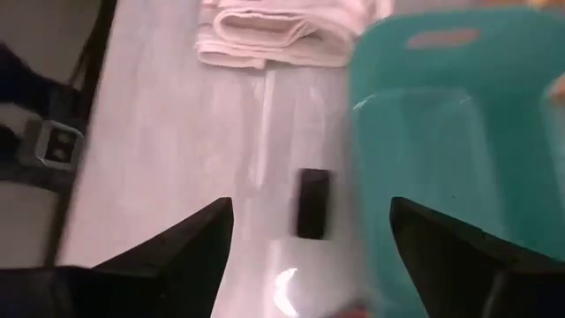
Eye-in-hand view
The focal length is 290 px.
the tin breadth ... 3 cm
camera-to-tin distance ... 31 cm
